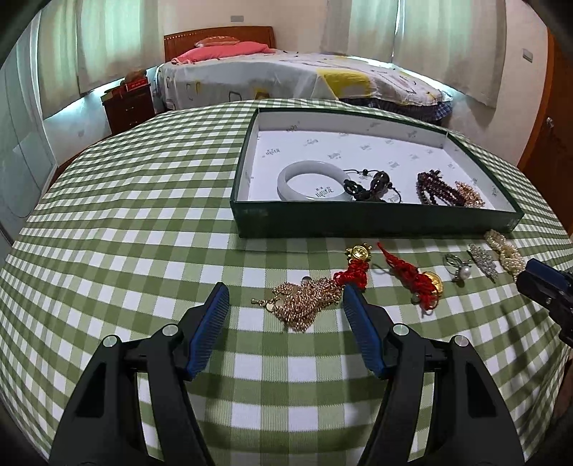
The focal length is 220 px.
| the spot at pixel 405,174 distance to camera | 23.1 cm. |
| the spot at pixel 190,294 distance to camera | 12.9 cm. |
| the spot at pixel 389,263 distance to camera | 14.2 cm. |
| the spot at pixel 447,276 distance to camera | 13.9 cm. |
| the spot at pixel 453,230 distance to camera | 16.3 cm. |
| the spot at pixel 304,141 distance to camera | 27.1 cm. |
